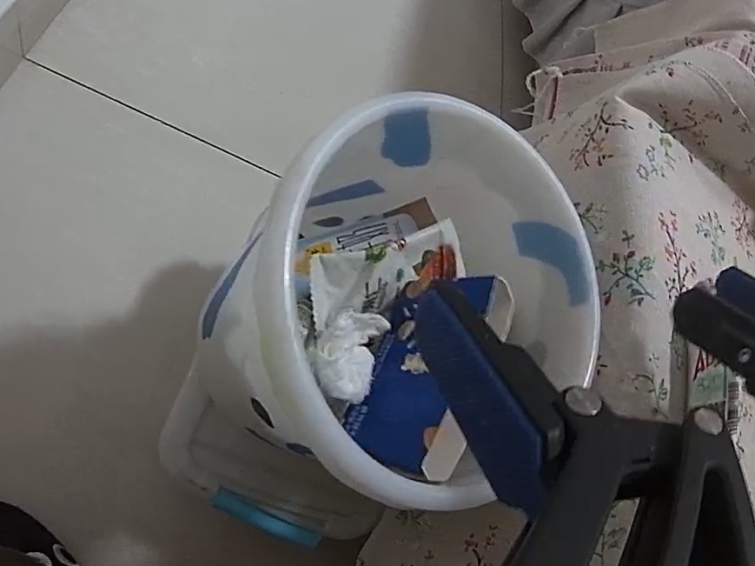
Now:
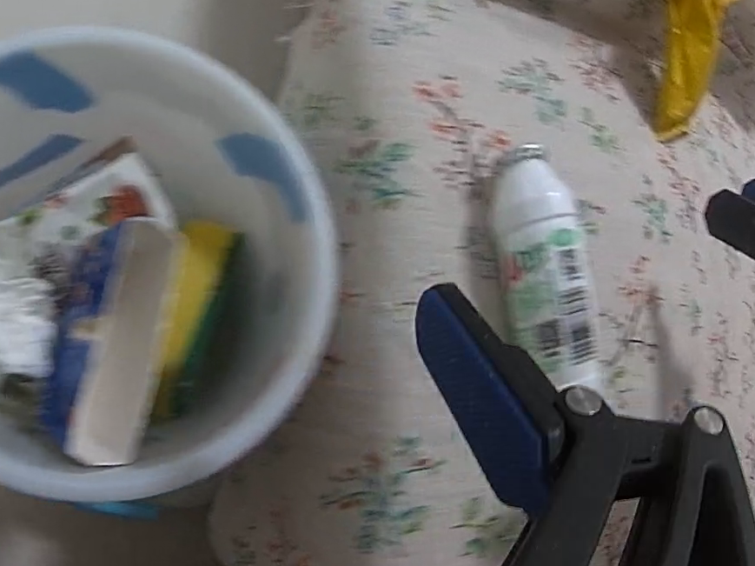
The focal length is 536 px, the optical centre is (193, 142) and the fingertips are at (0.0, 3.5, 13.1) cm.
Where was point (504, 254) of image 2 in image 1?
[692, 352]
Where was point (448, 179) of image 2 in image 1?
[669, 291]
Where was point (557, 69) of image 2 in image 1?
[723, 222]
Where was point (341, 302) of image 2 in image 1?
[596, 371]
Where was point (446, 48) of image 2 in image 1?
[673, 190]
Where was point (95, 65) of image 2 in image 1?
[451, 134]
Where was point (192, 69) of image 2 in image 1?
[527, 159]
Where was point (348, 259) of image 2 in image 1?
[602, 338]
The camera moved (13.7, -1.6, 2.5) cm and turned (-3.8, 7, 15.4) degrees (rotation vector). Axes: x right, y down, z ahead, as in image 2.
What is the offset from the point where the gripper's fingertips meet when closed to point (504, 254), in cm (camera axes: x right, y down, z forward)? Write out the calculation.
Match in image 1: (692, 352)
Lens distortion: too large to triangulate
Depth by eye ≈ 16.9 cm
Right of the camera ≈ 11.4 cm
Down from the camera ≈ 4.1 cm
Offset = (right, down, depth) - fingertips = (11.4, 4.1, 16.9) - (0.0, 3.5, 13.1) = (11.4, 0.6, 3.8) cm
Would closing now pinch that exact spot? no
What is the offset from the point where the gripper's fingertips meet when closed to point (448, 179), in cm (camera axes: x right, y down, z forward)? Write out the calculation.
Match in image 1: (669, 291)
Lens distortion: too large to triangulate
Depth by eye ≈ 20.2 cm
Right of the camera ≈ 10.5 cm
Down from the camera ≈ 1.5 cm
Offset = (right, down, depth) - fingertips = (10.5, 1.5, 20.2) - (0.0, 3.5, 13.1) = (10.5, -2.0, 7.1) cm
Would closing now pinch that exact spot? no
